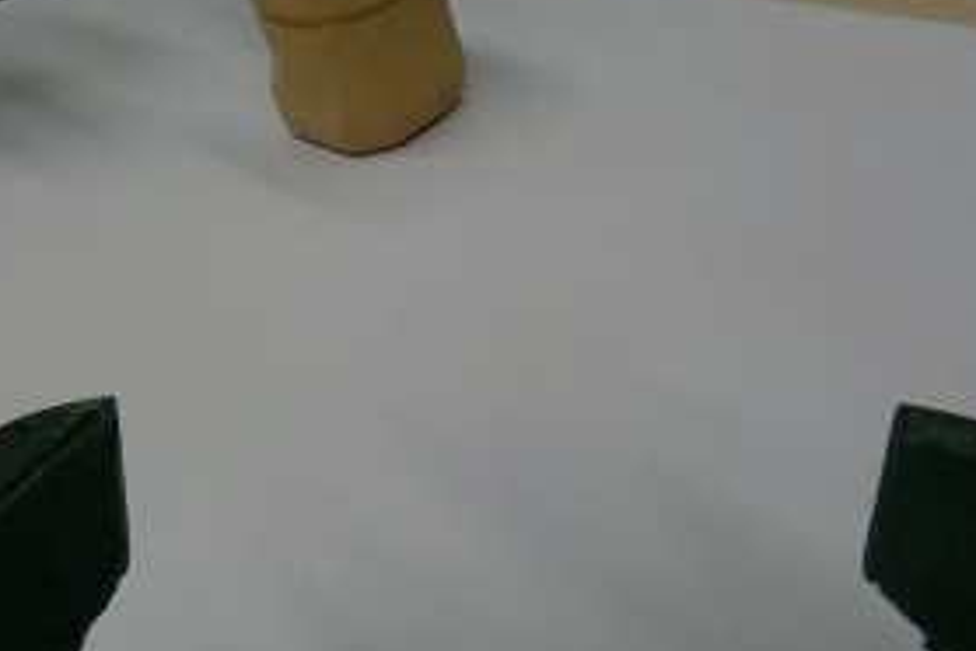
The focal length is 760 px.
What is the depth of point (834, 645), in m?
0.15
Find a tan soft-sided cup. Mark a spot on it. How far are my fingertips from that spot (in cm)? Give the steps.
Where the fingertips would meet: pixel (479, 408), depth ≈ 11.2 cm
Tan soft-sided cup: pixel (355, 8), depth ≈ 28.1 cm
Ahead = object depth − fingertip depth = 28.1 − 11.2 = 16.9 cm
Right of the fingertips ≈ -3.2 cm
Down from the fingertips ≈ -13.8 cm
Straight-line distance = √(ahead² + right² + down²) = √(16.9² + (-3.2)² + (-13.8)²) = 22.1 cm
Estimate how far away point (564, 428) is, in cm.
20.2
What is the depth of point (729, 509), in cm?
17.7
